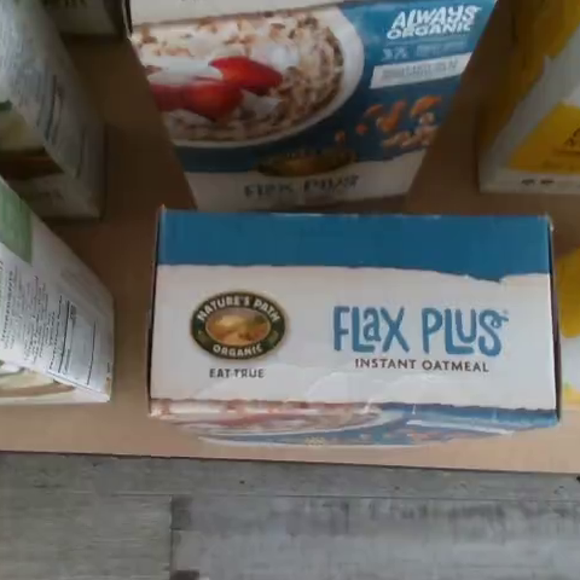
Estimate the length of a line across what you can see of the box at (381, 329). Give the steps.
Actual size ≈ 12.2 cm
Edge pixels: (153, 327), (554, 332)
Size in pixels = √((554 - 153)² + (332 - 327)²) = 401 px
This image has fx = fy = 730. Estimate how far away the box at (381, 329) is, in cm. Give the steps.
Depth = focal length × actual size / size in pixels = 730 × 12.2 / 401 = 22.2 cm
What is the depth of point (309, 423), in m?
0.270
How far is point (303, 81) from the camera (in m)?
0.285
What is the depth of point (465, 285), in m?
0.225
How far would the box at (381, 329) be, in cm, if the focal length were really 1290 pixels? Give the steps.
Depth = focal length × actual size / size in pixels = 1290 × 12.2 / 401 = 39.2 cm
